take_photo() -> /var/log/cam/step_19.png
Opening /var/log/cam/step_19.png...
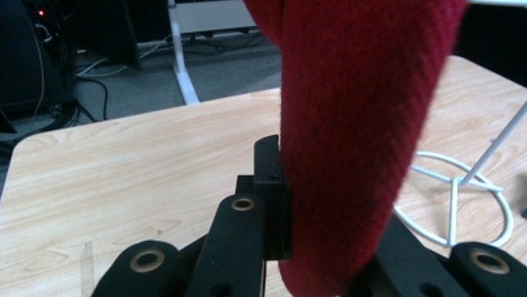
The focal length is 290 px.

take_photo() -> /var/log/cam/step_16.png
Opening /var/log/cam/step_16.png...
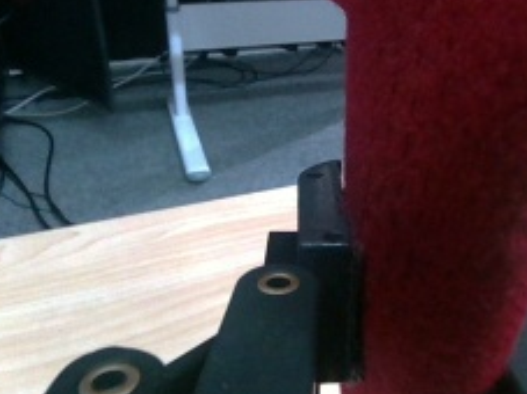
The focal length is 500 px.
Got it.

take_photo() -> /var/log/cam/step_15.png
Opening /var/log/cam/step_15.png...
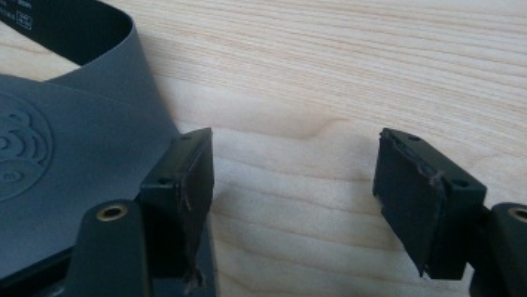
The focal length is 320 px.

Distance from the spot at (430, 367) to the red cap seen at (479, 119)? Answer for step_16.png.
about 0.035 metres

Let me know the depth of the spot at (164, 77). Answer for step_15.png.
about 0.141 metres

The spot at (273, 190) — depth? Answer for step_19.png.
about 0.082 metres

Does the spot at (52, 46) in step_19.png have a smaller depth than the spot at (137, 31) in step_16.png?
yes

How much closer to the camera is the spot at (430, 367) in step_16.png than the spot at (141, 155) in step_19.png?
0.272 metres

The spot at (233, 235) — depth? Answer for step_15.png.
about 0.107 metres

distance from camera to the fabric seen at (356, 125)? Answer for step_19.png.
about 0.051 metres

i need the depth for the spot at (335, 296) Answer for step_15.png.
about 0.098 metres

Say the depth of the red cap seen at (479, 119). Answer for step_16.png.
about 0.048 metres

